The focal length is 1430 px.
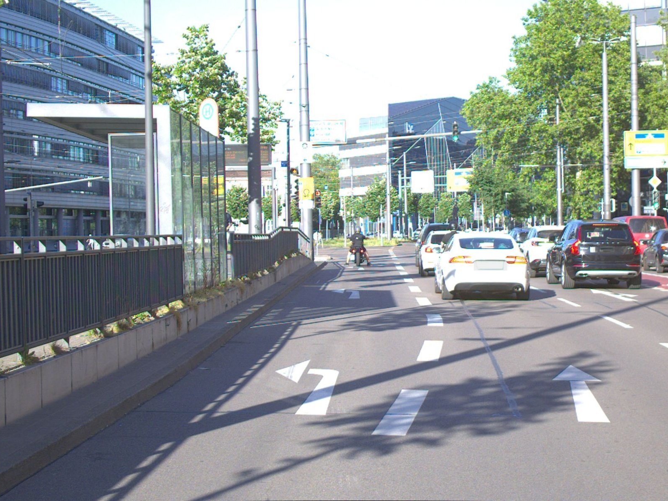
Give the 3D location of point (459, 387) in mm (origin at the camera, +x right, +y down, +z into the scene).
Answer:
(1213, 1319, 13843)

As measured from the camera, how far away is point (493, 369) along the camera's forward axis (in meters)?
15.8

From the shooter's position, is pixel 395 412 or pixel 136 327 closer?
pixel 395 412

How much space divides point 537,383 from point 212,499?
674 centimetres

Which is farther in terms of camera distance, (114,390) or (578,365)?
(578,365)

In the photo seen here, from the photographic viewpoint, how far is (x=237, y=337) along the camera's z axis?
18.9m

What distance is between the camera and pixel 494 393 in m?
13.5

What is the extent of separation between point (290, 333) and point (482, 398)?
7.73 meters

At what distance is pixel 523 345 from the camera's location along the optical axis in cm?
1894

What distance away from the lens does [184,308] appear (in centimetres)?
1824

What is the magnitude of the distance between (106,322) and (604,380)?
16.7 ft

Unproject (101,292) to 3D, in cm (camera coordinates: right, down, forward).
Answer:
(-216, 39, 1331)

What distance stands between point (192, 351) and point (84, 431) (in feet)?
20.1

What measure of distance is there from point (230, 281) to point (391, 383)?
9.66m

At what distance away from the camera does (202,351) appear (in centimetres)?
1610

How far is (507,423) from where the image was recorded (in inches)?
448

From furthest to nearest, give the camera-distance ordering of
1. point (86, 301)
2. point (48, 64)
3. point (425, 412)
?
point (48, 64)
point (86, 301)
point (425, 412)

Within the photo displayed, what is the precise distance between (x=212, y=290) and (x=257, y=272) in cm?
711

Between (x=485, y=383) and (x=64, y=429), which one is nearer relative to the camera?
(x=64, y=429)

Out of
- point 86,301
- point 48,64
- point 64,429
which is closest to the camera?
point 64,429

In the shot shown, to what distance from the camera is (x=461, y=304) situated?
92.2 ft

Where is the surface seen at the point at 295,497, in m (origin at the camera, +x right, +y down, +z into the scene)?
(-0.22, 1.40, 8.18)

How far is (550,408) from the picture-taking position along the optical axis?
12.3 meters
